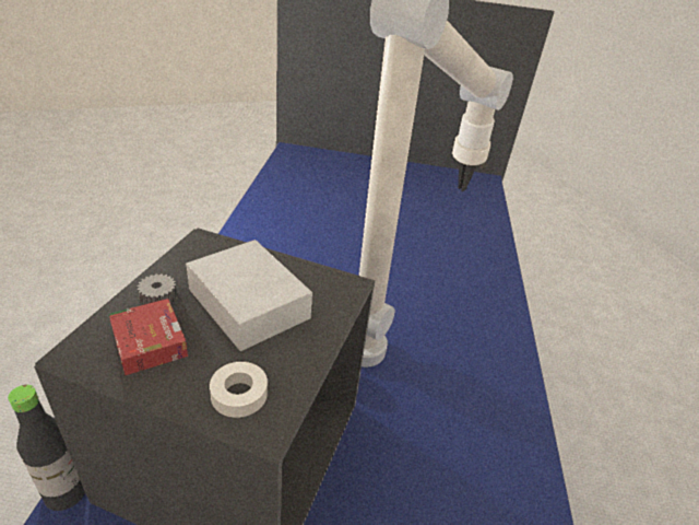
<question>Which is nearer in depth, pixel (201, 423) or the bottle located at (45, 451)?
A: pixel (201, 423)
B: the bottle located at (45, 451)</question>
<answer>A</answer>
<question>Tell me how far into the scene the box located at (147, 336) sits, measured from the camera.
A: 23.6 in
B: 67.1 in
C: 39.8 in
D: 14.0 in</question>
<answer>A</answer>
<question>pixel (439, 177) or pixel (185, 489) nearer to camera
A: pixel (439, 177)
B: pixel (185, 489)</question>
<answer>B</answer>
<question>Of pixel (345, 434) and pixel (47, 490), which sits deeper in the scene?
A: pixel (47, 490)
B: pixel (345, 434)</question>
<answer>B</answer>
